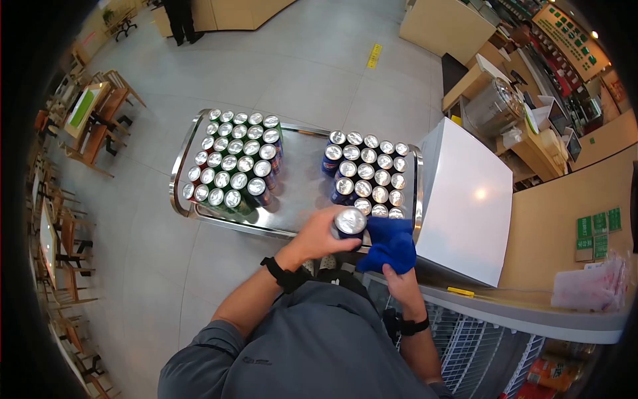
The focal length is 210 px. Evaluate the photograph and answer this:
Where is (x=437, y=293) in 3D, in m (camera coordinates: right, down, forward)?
(0.269, 0.231, 0.465)

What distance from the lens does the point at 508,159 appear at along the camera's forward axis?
1564mm

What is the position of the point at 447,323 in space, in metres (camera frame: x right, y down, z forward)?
(0.492, 0.515, 0.706)

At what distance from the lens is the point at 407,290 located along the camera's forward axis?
0.348m

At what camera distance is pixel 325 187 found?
756 millimetres

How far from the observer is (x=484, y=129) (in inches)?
55.74

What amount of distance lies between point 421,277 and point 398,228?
3.227 feet

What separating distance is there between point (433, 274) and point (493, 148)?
137.6 centimetres

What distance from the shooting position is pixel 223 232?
1389 mm

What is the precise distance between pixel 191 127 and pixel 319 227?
2.063 ft

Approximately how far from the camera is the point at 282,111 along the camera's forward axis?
1.697m

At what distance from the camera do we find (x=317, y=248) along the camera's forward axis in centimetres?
38.0

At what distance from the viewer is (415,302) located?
351 mm

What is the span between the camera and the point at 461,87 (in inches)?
60.46

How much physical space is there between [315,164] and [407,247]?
20.76 inches

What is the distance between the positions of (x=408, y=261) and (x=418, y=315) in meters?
0.127

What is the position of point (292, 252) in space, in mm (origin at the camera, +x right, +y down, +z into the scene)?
(-81, 87, 377)
